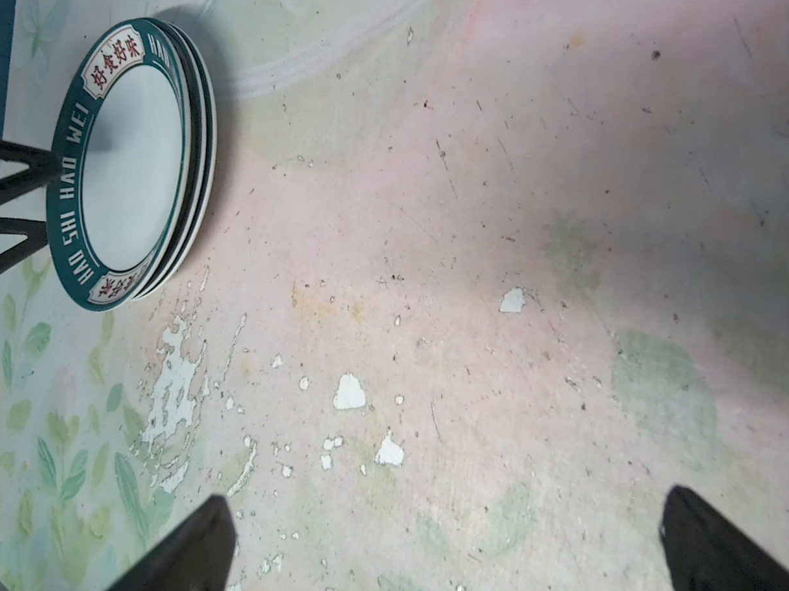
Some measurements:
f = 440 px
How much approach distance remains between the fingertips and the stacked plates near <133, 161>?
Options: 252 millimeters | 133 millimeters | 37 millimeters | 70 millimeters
252 millimeters
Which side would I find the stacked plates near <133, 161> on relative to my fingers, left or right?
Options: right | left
left
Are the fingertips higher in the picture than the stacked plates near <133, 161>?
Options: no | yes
no
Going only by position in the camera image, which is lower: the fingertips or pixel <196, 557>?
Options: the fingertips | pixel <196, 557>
pixel <196, 557>
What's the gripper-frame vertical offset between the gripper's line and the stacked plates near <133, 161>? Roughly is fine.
up 9 millimeters
